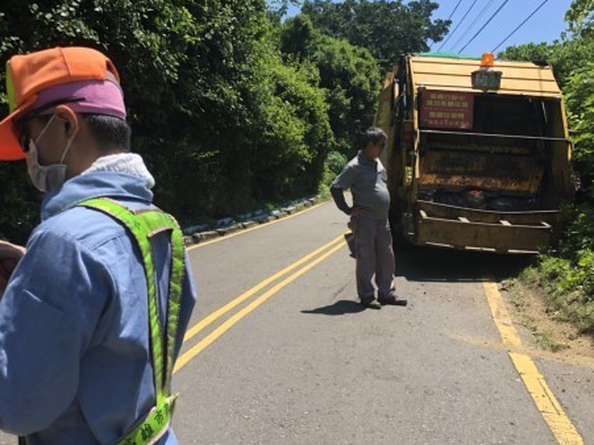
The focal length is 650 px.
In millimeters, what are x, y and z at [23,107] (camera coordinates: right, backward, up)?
(-613, -1436, 258)

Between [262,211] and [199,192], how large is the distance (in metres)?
4.74

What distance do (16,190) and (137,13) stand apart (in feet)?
11.3

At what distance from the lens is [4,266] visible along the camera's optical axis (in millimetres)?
1566

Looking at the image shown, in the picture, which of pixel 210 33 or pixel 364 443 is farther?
pixel 210 33

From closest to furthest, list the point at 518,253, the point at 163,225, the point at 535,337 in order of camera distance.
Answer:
1. the point at 163,225
2. the point at 535,337
3. the point at 518,253

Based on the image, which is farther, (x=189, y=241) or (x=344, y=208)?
(x=189, y=241)

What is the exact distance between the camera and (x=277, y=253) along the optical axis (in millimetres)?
12113

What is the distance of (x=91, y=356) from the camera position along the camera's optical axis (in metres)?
1.29

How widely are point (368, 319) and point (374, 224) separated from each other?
4.36 ft

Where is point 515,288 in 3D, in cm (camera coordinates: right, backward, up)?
(288, -859, -88)

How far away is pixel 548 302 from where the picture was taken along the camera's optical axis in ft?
25.1

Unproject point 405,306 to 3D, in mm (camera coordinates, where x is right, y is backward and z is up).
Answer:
(1293, -7755, -1004)

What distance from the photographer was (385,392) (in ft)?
15.9

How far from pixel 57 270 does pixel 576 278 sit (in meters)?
7.36

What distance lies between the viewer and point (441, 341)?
6274mm

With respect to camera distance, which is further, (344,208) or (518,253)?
(518,253)

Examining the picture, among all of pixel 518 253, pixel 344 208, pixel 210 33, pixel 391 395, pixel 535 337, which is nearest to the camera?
pixel 391 395

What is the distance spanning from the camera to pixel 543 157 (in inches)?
406

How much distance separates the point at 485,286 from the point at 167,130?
8528 mm

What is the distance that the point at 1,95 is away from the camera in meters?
7.78

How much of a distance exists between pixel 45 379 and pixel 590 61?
15390mm

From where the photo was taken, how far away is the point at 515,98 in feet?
34.8
